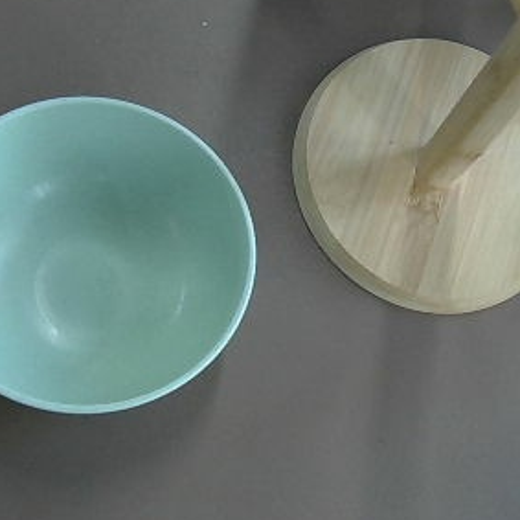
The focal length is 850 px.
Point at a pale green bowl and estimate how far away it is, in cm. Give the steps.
Location: (85, 236)
Opposite edges: (83, 98), (83, 412)
Span in the image = 412 - 98 = 314 px
Physical span ≈ 13.3 cm
Depth = focal length * physical span / span in the image = 850 * 13.3 / 314 = 36.0 cm
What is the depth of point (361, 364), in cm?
41.4
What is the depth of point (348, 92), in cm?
43.7
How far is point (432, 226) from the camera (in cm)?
42.7
